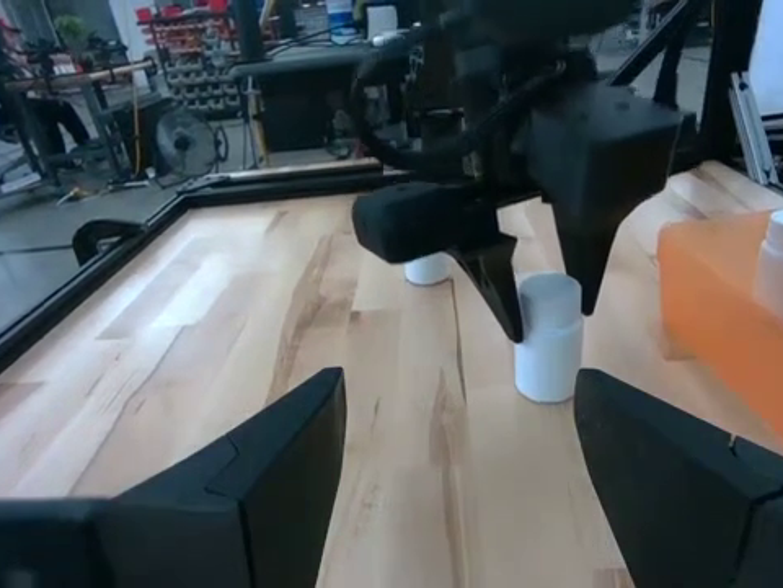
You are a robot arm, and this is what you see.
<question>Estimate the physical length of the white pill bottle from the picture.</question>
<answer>7.9 cm.</answer>
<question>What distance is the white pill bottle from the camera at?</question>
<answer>30.4 cm.</answer>
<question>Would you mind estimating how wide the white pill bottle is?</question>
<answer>3.4 cm.</answer>
